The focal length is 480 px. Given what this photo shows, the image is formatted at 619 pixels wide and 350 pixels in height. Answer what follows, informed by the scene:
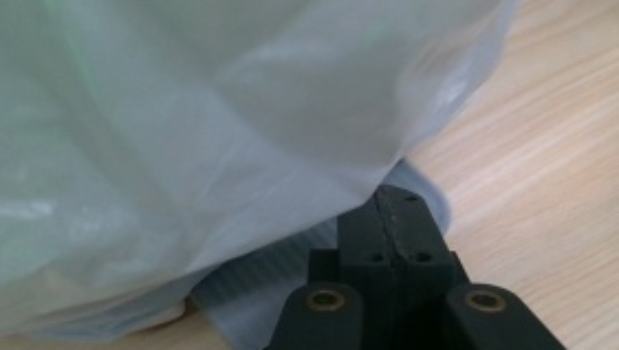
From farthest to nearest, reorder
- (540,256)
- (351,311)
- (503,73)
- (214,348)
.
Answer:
1. (503,73)
2. (540,256)
3. (214,348)
4. (351,311)

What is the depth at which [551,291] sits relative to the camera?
0.140 m

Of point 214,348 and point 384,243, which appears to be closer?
point 384,243

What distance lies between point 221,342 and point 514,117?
136 millimetres

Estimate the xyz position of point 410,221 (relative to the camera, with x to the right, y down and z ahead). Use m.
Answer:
(0.019, 0.009, 0.089)

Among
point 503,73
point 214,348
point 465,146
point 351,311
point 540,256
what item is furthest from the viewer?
point 503,73

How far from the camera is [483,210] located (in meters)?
0.158

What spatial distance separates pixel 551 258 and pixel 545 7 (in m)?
0.136

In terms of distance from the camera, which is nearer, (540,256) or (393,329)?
(393,329)

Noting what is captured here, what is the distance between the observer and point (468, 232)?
15.4 cm

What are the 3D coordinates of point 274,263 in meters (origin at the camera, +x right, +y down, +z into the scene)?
(-0.009, 0.024, 0.128)

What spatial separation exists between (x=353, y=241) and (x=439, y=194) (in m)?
0.086

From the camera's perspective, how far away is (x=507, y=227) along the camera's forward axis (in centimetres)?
15.4

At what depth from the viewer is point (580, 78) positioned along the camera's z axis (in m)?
0.195

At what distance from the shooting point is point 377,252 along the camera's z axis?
0.078m

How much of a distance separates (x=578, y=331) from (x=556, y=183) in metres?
0.054

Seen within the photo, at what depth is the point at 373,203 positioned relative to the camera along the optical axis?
0.099 m

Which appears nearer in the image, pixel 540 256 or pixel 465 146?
pixel 540 256

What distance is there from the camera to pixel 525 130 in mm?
179

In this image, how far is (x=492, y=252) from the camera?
0.149m

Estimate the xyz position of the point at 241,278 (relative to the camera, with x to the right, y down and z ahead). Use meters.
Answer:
(-0.018, 0.027, 0.125)

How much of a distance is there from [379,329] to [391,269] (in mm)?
10

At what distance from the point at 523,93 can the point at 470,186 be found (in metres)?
0.054
